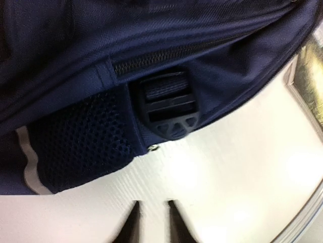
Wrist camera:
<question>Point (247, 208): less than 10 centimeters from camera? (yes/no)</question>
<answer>no</answer>
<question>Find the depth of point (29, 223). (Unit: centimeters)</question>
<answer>12.7 centimeters</answer>
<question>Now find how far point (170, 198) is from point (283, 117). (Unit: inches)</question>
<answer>7.3 inches</answer>
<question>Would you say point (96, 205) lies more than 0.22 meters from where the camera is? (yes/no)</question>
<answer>no</answer>
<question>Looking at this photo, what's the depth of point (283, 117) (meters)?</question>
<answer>0.195 meters</answer>
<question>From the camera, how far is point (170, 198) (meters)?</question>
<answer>0.162 meters</answer>
